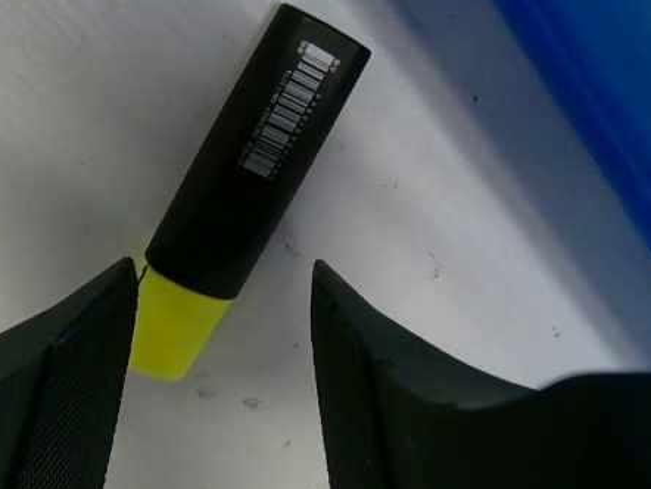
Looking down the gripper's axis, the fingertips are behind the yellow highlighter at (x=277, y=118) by 0.7 inches.
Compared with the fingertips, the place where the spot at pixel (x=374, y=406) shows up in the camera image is lower.
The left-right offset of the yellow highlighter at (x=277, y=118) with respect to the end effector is 0.5 inches to the right.
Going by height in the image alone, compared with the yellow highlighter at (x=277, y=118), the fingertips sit lower.
